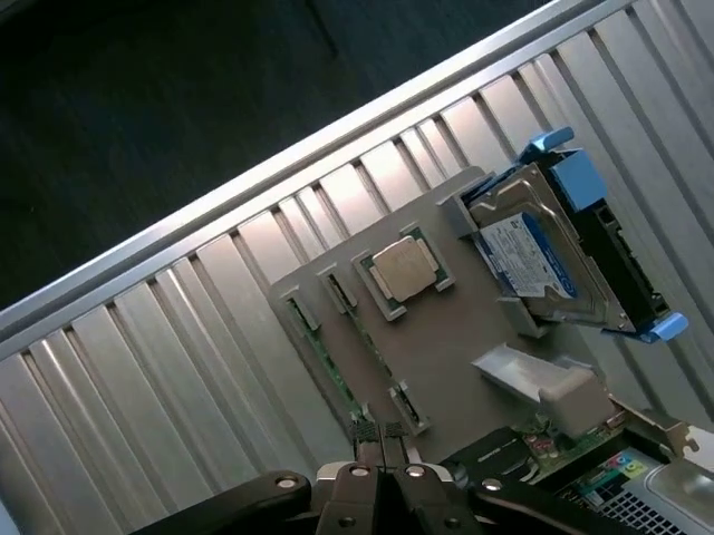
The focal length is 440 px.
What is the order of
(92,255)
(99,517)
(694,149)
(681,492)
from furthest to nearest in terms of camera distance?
(92,255), (694,149), (99,517), (681,492)

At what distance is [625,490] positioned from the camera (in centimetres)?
31.6

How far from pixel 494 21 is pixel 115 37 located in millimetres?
1089

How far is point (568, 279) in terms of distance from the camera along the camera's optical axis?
250mm

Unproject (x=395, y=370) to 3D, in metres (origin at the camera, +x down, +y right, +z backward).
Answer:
(0.080, 0.032, -0.361)

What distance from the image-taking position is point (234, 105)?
1.225 m

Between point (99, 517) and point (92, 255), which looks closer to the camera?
point (99, 517)

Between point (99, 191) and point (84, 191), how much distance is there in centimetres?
4.3

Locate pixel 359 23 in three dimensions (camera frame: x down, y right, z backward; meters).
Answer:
(-0.715, 0.011, -1.253)

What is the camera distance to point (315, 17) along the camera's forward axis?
4.022 feet

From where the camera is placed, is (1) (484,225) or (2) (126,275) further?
(2) (126,275)

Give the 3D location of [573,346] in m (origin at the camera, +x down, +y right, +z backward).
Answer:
(0.062, 0.183, -0.367)

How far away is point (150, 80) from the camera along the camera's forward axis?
1222 millimetres

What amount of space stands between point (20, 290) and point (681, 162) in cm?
144.1

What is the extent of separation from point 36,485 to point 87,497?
43 mm

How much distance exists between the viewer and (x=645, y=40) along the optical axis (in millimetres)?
388

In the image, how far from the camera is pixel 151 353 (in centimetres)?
36.3

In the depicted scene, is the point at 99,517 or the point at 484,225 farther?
the point at 99,517

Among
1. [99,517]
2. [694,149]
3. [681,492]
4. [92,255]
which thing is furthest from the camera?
[92,255]

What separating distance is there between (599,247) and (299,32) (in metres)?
1.257

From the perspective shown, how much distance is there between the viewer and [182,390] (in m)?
0.363

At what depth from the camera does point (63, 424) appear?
0.362m

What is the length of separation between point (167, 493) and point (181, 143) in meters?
1.065
